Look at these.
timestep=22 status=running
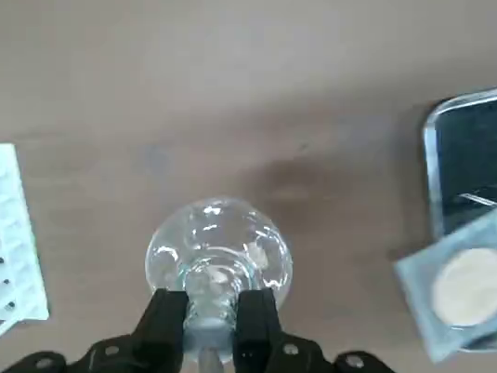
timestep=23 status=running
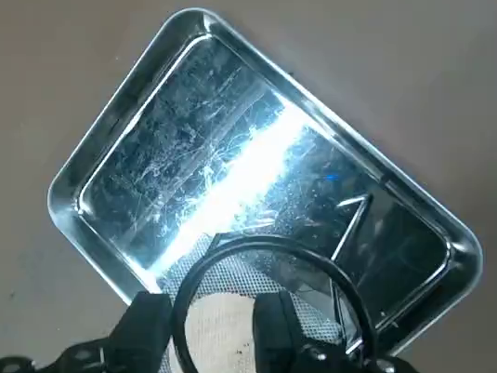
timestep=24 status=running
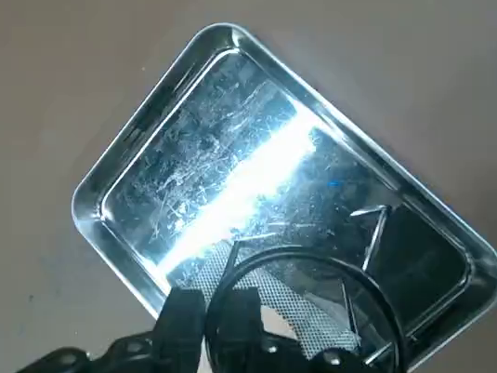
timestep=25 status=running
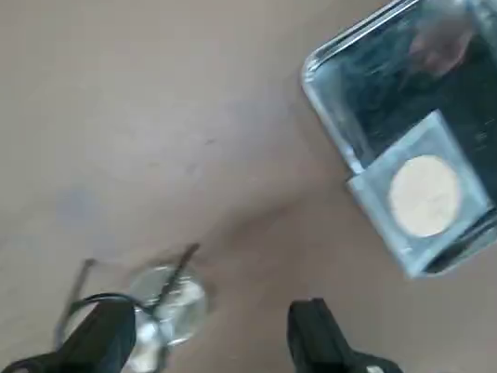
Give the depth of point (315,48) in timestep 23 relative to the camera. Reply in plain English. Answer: Relative to the camera, point (315,48) in timestep 23 sits at a depth of 9.8 inches.
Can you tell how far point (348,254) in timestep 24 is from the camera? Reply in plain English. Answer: The distance between the camera and point (348,254) in timestep 24 comes out to 10.1 inches.
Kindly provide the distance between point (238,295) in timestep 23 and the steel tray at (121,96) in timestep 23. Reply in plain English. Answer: The real-world distance between point (238,295) in timestep 23 and the steel tray at (121,96) in timestep 23 is approximately 6.7 inches.
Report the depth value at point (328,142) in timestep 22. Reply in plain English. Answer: Seen from the camera, point (328,142) in timestep 22 lies at a depth of 13.7 inches.
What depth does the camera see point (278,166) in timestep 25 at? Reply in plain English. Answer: The photo places point (278,166) in timestep 25 at a depth of 14.6 inches.
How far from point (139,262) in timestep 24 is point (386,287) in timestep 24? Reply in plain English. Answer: Taking depth into account, point (386,287) in timestep 24 and point (139,262) in timestep 24 are 7.6 inches apart.
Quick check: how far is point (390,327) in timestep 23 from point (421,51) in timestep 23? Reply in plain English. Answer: The distance from point (390,327) in timestep 23 to point (421,51) in timestep 23 is 7.1 inches.
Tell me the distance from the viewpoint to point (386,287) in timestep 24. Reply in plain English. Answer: The z-distance from the camera to point (386,287) in timestep 24 is 9.9 inches.
